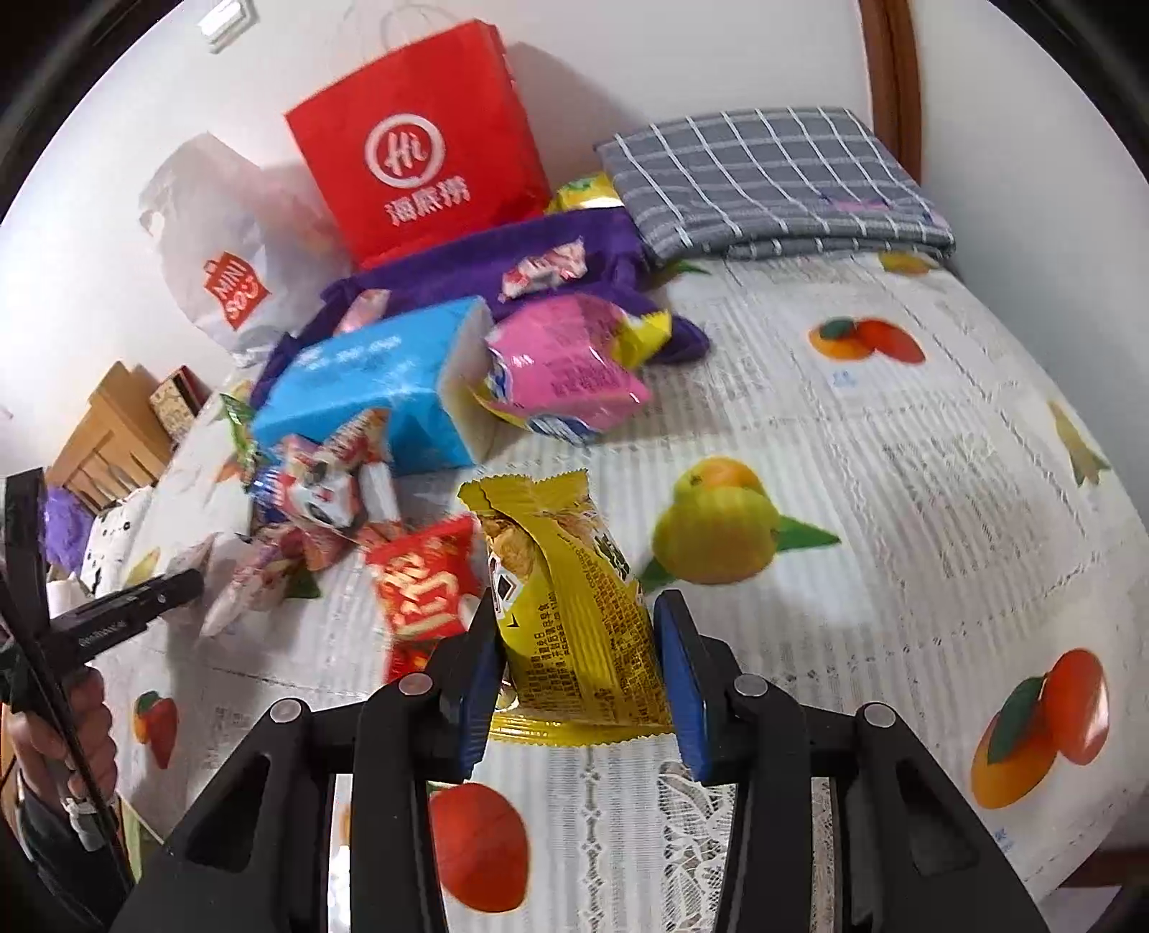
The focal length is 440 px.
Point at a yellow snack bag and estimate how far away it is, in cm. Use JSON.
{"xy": [576, 633], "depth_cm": 9.8}
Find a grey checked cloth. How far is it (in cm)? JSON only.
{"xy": [740, 183], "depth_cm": 33.3}
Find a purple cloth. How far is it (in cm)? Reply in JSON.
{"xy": [464, 267], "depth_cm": 40.7}
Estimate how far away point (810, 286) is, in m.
0.273
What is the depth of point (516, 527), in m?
0.102
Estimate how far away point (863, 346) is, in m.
0.222
